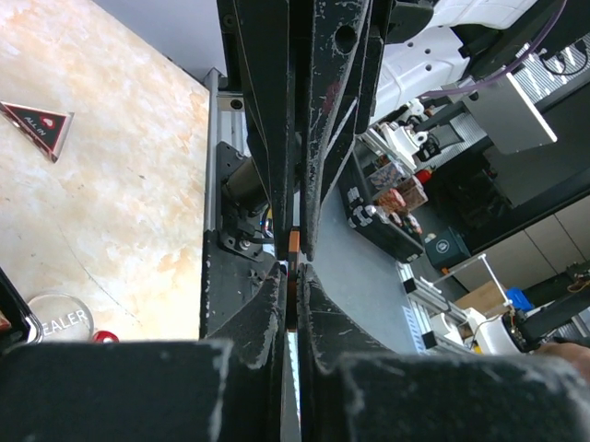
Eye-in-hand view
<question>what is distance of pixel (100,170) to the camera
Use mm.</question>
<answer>396 millimeters</answer>
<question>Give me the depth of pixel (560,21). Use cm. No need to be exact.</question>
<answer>78 centimeters</answer>
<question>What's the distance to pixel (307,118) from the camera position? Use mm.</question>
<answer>145 millimeters</answer>
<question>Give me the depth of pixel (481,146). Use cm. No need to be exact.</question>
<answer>529 centimeters</answer>
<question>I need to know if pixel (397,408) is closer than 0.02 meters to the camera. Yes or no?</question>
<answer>No</answer>
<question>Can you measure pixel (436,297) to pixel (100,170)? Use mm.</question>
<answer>752 millimeters</answer>
